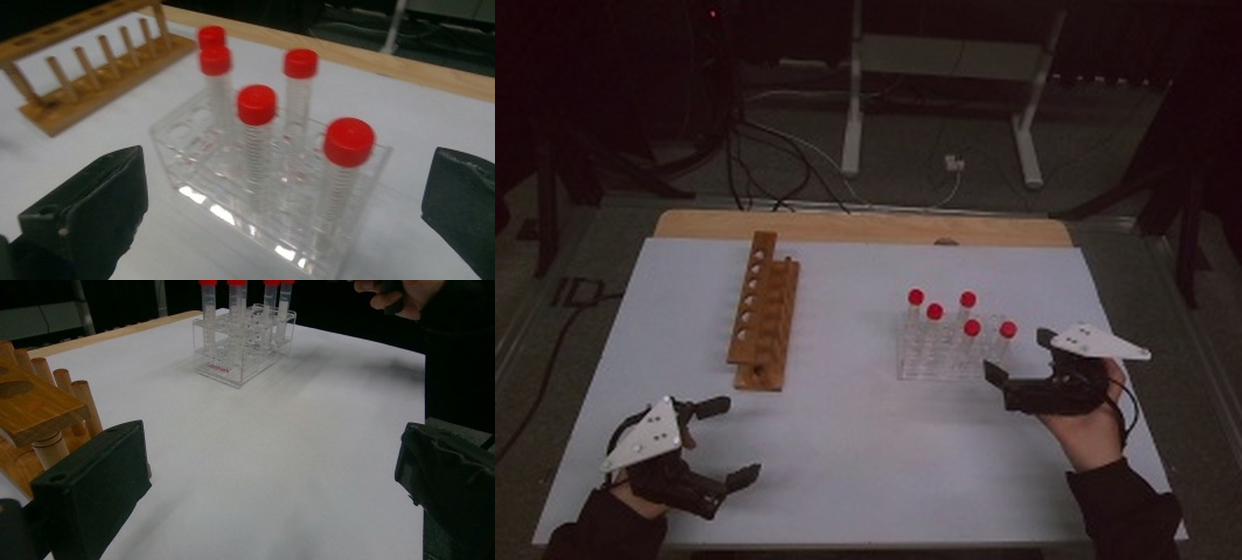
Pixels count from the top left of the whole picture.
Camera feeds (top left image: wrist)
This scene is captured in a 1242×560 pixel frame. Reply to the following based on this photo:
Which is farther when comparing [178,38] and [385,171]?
[178,38]

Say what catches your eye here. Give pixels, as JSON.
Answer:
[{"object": "clear rack", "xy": [194, 147]}]

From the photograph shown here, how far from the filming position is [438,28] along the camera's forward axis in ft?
5.550

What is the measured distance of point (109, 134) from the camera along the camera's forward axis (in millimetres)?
322

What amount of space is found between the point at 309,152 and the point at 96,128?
25.9 cm

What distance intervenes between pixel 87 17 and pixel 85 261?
0.374 metres

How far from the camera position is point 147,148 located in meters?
0.302

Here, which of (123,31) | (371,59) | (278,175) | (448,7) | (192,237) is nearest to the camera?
(278,175)

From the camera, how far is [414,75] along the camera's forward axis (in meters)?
0.398

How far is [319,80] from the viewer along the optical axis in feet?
1.215

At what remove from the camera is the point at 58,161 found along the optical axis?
11.69 inches

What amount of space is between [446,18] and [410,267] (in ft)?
6.573

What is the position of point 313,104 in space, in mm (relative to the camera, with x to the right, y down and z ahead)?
(79, -43, 336)

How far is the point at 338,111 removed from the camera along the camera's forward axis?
324 millimetres

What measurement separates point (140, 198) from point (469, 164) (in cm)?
9.0

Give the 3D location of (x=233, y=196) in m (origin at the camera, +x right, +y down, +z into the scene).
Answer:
(-0.012, 0.050, 0.251)

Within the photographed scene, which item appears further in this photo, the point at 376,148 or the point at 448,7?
the point at 448,7

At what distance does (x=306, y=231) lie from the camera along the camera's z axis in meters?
0.221
